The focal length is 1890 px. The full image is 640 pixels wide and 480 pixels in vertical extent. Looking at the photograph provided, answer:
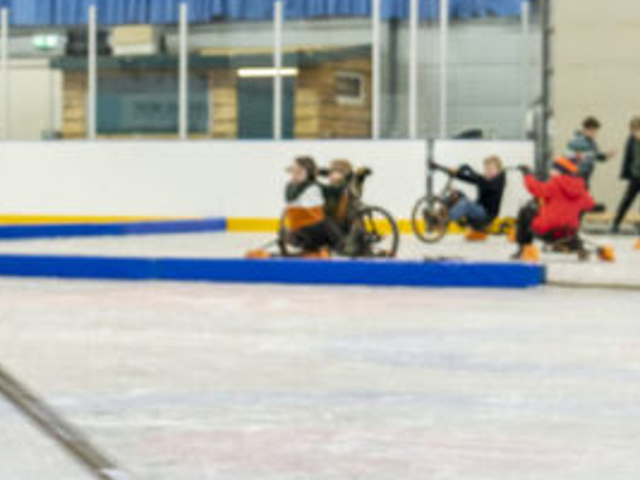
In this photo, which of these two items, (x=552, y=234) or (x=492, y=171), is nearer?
(x=552, y=234)

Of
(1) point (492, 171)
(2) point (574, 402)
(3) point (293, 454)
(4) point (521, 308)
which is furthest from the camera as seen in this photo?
(1) point (492, 171)

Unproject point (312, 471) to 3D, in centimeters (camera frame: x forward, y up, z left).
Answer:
(385, -47, 1)

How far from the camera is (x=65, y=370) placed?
5.69m

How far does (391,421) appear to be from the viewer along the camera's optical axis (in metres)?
4.62

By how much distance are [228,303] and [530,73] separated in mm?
10985

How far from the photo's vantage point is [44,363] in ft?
19.3

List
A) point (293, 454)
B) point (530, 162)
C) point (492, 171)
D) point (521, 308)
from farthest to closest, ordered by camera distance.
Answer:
point (530, 162) > point (492, 171) > point (521, 308) > point (293, 454)

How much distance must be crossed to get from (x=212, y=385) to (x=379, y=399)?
0.56m

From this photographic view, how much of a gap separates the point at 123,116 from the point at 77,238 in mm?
4505

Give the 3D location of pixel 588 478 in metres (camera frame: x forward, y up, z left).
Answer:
(3.83, -0.47, -0.53)

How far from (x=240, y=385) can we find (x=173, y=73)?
14.0 metres

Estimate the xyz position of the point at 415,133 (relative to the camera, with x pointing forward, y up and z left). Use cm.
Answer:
(1843, 102, -91)

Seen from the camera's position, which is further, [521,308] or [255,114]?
[255,114]

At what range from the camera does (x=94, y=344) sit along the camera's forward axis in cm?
656

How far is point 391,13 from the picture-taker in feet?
63.8

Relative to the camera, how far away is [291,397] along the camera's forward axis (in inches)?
200

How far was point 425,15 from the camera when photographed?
62.7ft

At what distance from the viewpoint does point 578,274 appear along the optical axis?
11.1 meters

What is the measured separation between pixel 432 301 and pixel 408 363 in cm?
297

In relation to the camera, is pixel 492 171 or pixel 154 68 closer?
pixel 492 171

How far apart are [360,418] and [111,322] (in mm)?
2997

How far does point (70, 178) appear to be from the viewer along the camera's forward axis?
19.4 metres
